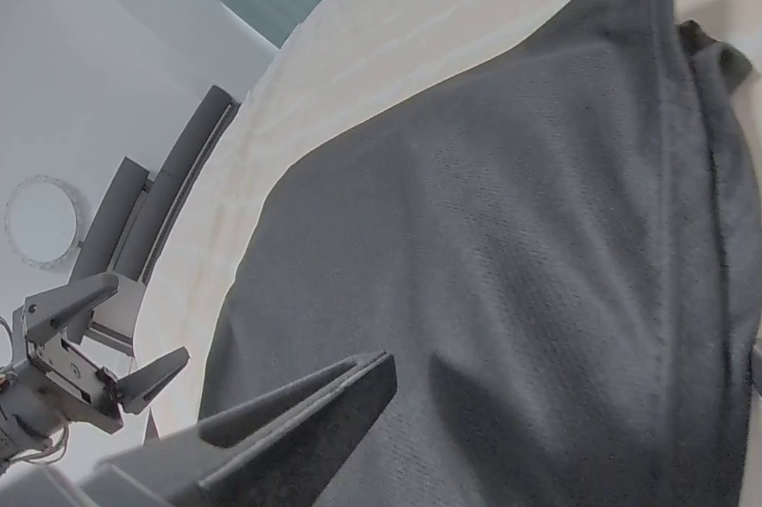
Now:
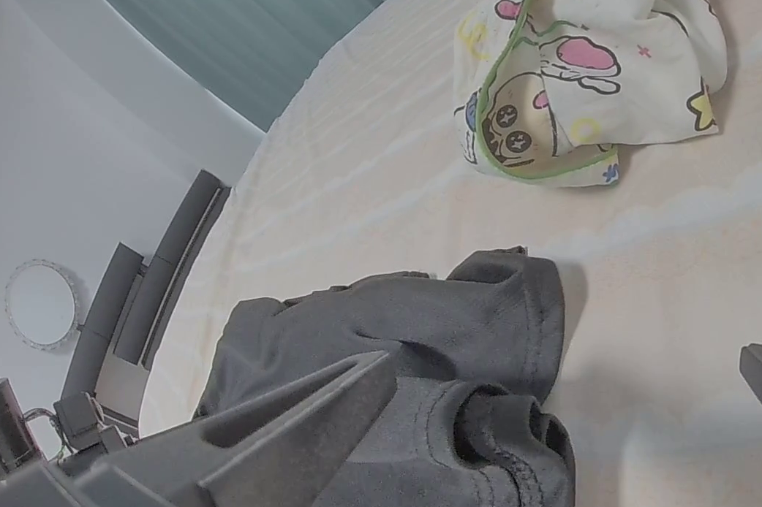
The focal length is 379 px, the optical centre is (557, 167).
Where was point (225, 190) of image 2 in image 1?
[236, 105]
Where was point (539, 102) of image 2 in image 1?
out of view
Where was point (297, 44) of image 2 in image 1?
out of view
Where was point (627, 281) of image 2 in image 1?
out of view
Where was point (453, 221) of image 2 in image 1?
hidden
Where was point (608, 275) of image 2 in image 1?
out of view
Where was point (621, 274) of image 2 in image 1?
out of view
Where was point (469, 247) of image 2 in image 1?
hidden
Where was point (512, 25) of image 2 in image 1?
out of view
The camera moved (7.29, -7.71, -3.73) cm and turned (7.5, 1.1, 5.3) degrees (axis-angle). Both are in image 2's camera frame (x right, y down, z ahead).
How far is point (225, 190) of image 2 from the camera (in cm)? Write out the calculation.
Same point in image 1: (236, 105)
Lens distortion: too large to triangulate
Depth by eye ~ 186.6 cm
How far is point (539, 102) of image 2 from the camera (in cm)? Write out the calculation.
Same point in image 1: out of view, so can't triangulate
Depth by eye ~ 15.9 cm
